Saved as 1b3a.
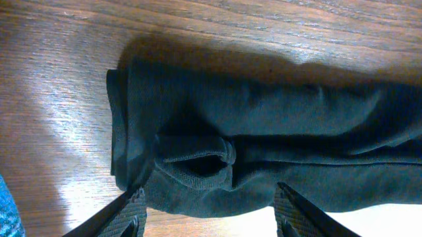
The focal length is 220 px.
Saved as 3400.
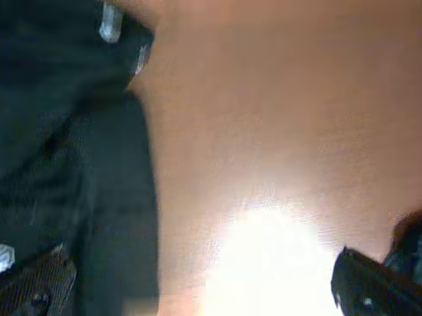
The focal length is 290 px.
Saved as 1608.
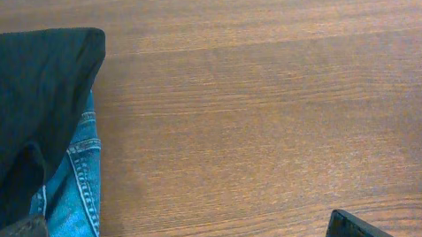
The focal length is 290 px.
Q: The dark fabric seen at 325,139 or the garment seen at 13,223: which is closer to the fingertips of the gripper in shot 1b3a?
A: the dark fabric
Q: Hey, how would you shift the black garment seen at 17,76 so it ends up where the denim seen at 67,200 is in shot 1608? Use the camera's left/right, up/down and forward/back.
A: right 5.3 centimeters; down 12.9 centimeters; back 0.1 centimeters
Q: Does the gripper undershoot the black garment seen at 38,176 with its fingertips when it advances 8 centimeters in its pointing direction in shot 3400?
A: yes
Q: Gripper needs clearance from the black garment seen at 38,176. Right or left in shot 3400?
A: right
